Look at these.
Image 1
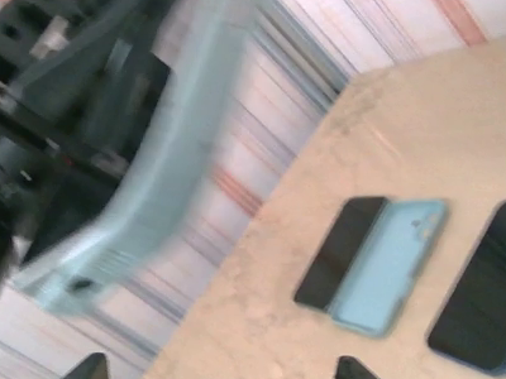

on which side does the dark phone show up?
right
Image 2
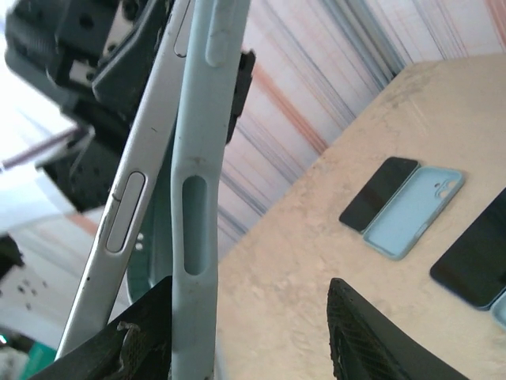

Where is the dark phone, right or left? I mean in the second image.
right
